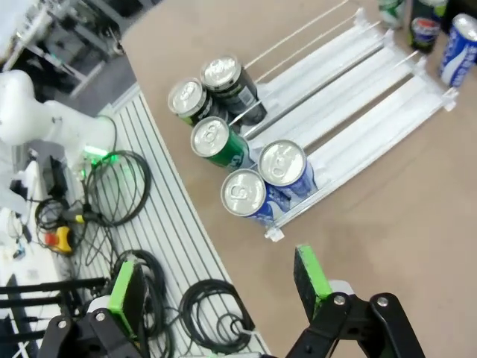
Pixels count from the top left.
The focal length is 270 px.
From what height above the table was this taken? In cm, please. Around 40.8cm.
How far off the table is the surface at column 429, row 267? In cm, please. Around 0.0cm.
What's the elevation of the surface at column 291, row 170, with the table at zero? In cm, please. Around 14.2cm.
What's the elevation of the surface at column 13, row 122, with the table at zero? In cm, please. Around 21.5cm.
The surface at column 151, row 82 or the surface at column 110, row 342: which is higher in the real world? The surface at column 110, row 342.
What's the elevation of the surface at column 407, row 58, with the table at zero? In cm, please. Around 1.6cm.
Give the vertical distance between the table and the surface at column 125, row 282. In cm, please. Around 32.0cm.
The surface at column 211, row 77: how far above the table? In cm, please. Around 14.7cm.
